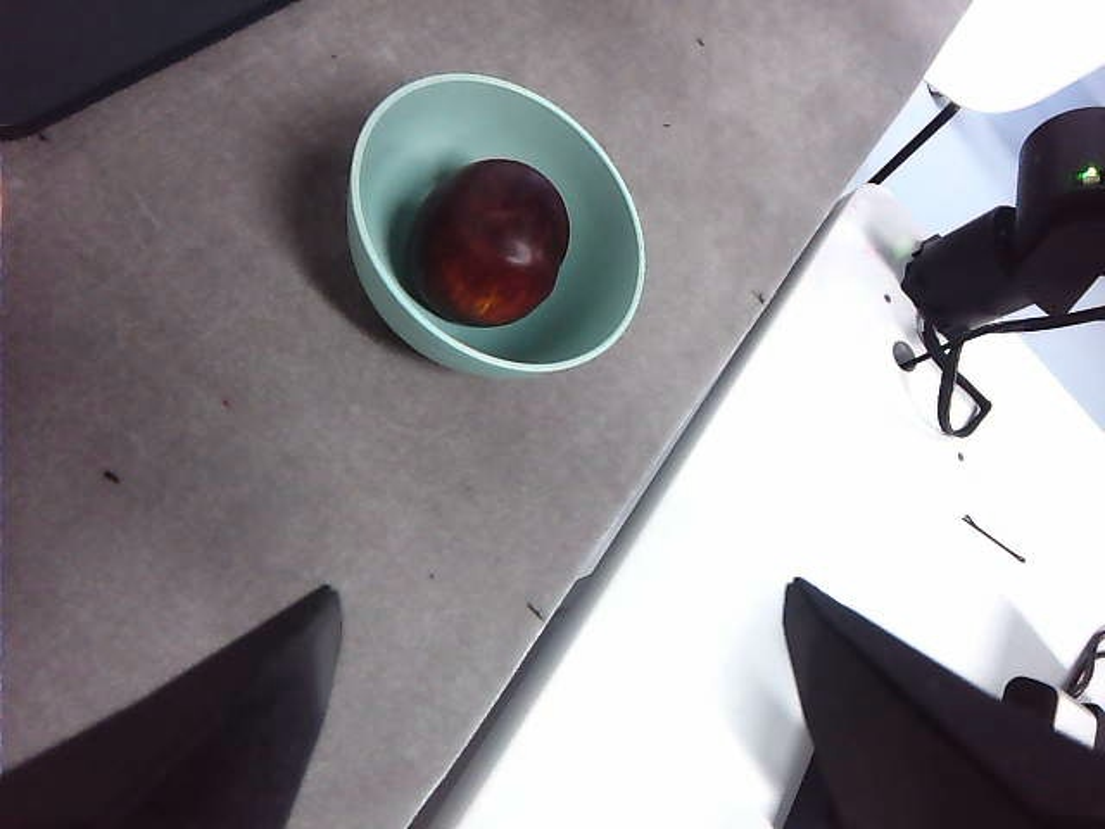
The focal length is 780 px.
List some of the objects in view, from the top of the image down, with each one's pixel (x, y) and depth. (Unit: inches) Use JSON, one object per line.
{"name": "light green bowl", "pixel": [432, 126], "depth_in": 12.4}
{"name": "dark red apple", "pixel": [492, 239], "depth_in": 11.3}

